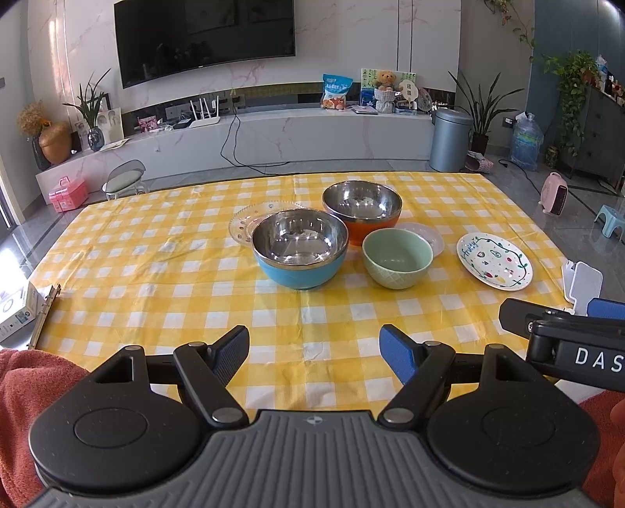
Depth to the spot at (215, 249), please.
a. 883 millimeters
b. 3367 millimeters
c. 1724 millimeters
d. 452 millimeters

d.

Roughly how far is the orange steel-lined bowl at (362, 209) from the spot at (166, 125) in the actual scene?
a. 4970 millimeters
b. 2994 millimeters
c. 1804 millimeters

c.

So how far away from us is the orange steel-lined bowl at (362, 209) in this picture?
a. 456 millimeters
b. 232 millimeters

a.

Find the distance between the white fruit-painted plate at (494, 261) and the camera.
a. 164 millimeters
b. 258 millimeters
c. 404 millimeters

c.

The yellow checked tablecloth at (156, 274) — depth?
a. 410 millimeters
b. 770 millimeters
c. 1446 millimeters
d. 2716 millimeters

a.

Tell me how much more distant the spot at (166, 125) is than the blue steel-lined bowl at (300, 250).
a. 853 millimeters
b. 1251 millimeters

b.

What's the camera's distance to the green ceramic bowl at (397, 258)?
a. 595 millimeters
b. 399 millimeters

b.

